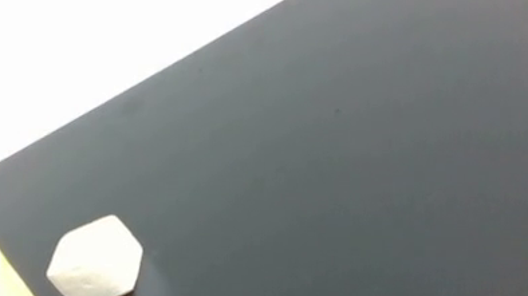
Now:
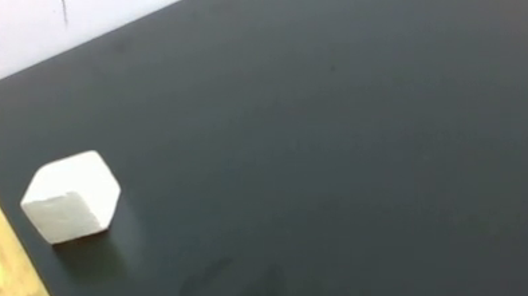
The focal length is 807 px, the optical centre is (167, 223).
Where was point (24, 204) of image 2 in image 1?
[50, 274]
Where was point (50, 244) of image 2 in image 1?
out of view
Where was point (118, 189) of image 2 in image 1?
[140, 250]
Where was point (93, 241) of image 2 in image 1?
out of view
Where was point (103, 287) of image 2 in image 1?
out of view
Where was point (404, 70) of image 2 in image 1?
[404, 106]
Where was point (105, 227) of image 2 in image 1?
[130, 288]
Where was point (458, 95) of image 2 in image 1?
[460, 126]
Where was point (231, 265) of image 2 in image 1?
out of view
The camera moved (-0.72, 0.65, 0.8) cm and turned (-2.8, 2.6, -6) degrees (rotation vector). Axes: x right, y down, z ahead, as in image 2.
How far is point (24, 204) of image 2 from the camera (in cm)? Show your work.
In image 1: (50, 274)
Lens distortion: small
Corrected for the turn = (50, 274) rotated by (2.8, -2.6, 6) degrees = (10, 220)
Disparity in y = 220 - 204 = 16 px
Pixels from centre = 220 - 223 = -3 px
Depth = (focal length · move down - pixels from centre · move ahead) / disparity = (807 · 0.65 - (-3) · 0.8) / 16 = (524.55 - (-2.4)) / 16 = 526.95 / 16 = 32.9 cm
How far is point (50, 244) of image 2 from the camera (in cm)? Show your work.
In image 1: out of view, so can't triangulate
Depth by eye ≈ 33.8 cm
